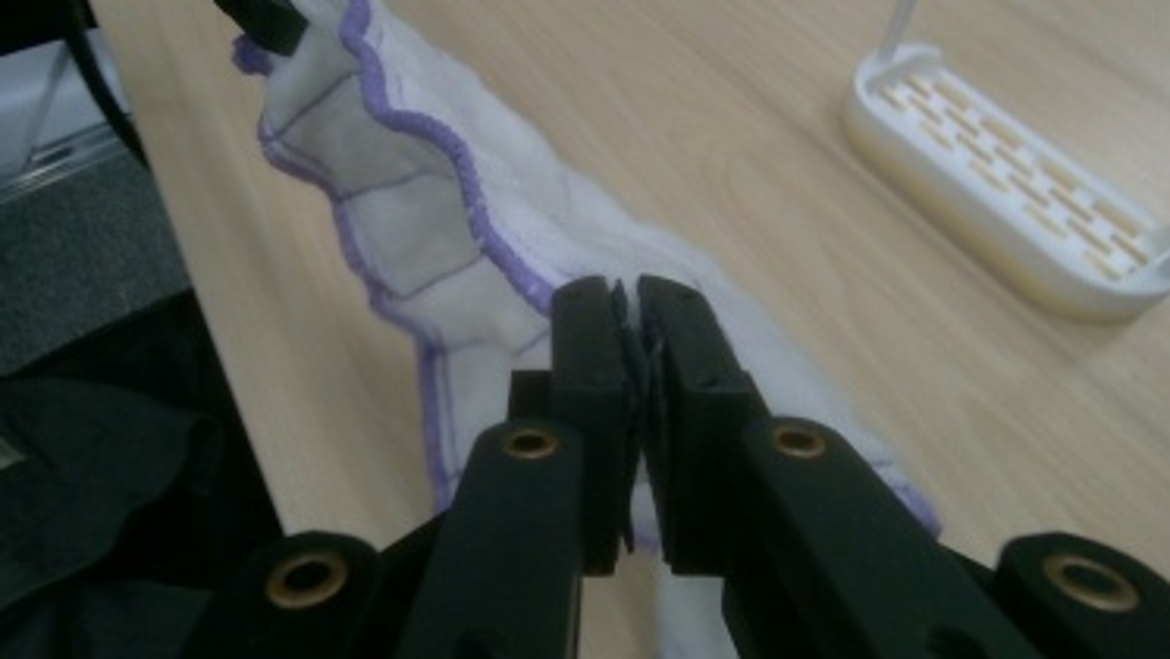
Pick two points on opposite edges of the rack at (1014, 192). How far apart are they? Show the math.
Physical size ~ 16.6 cm
Opposite edges: (894, 16), (1150, 305)
Size in the image = sqrt((1150 - 894)**2 + (305 - 16)**2) = 386 px
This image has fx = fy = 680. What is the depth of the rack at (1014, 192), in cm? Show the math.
Distance from the camera = focal length * physical size / size in the image = 680 * 16.6 / 386 = 29.2 cm
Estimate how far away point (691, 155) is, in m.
0.347
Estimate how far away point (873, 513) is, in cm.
6.1
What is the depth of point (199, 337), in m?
0.403
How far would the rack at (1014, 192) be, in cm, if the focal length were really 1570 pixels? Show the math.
Distance from the camera = focal length * physical size / size in the image = 1570 * 16.6 / 386 = 67.5 cm
